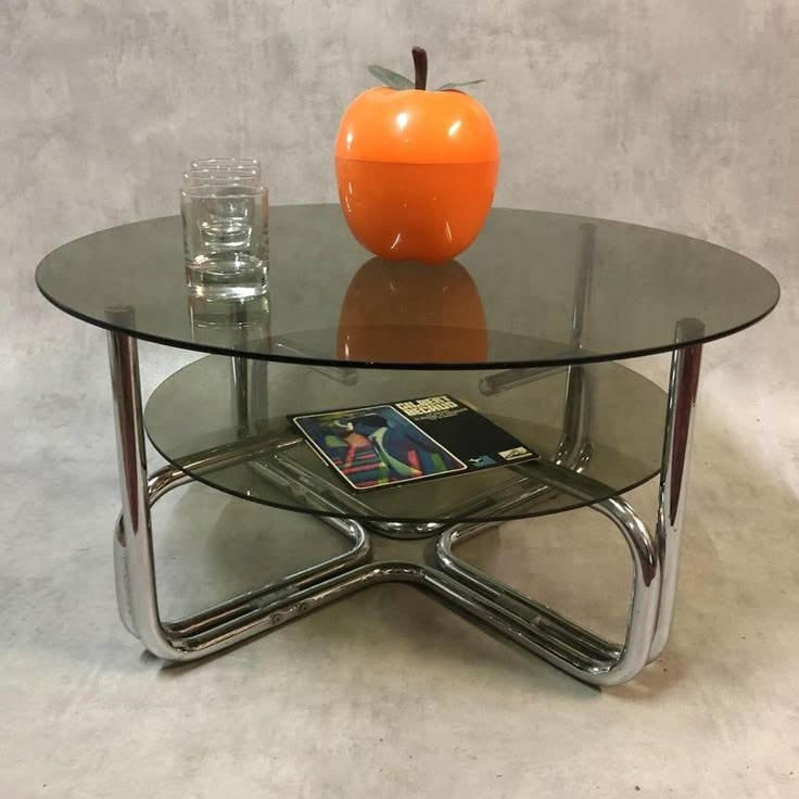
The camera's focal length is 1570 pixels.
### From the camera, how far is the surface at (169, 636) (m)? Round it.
approx. 1.5 m

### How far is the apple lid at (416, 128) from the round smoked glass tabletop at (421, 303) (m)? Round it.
approx. 0.2 m

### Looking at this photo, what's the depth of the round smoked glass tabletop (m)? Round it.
approx. 1.5 m

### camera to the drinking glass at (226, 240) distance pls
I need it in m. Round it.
approx. 1.5 m

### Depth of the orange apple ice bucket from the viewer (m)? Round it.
approx. 1.5 m

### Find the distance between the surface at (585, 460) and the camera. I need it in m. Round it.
approx. 1.6 m

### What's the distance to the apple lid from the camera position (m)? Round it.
approx. 1.5 m

